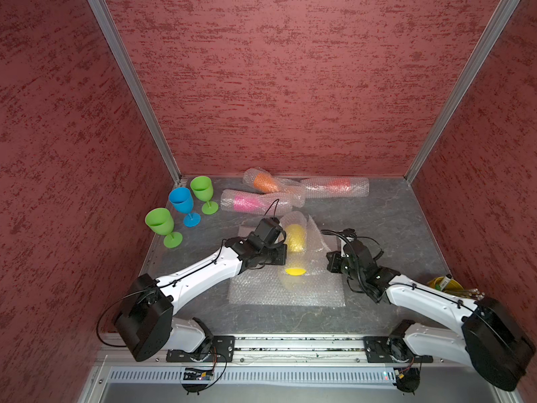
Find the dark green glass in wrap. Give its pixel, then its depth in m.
(202, 186), 1.028 m
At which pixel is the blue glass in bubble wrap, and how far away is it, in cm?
(182, 198), 97.4 cm
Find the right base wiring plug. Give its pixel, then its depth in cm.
(409, 378), 71.4 cm
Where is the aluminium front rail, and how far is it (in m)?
(271, 349), 0.768 m
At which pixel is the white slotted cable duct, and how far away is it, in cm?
(228, 374), 71.9 cm
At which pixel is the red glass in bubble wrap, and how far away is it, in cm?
(312, 187), 108.9 cm
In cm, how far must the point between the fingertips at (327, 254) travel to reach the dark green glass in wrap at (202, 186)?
58.0
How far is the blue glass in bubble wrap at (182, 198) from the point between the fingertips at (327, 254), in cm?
60.7
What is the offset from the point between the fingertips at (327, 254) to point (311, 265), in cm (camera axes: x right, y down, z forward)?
-6.2, 3.1, -3.2
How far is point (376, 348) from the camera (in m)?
0.754
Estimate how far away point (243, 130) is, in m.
1.048
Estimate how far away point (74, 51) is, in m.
0.652
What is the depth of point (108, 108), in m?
0.778
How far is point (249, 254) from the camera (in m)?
0.583
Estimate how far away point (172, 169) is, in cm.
120.3
